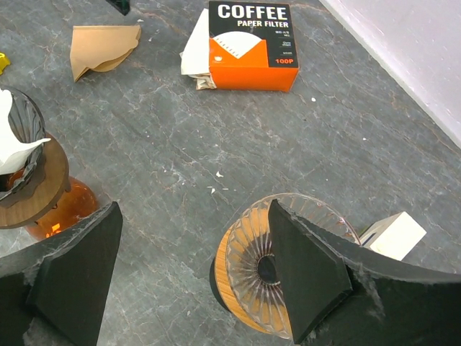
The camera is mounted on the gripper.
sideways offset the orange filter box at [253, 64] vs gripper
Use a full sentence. The left-right offset of the orange filter box at [253, 64] with respect to the end effector is 3.2 inches right.
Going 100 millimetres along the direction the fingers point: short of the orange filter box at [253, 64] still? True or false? true
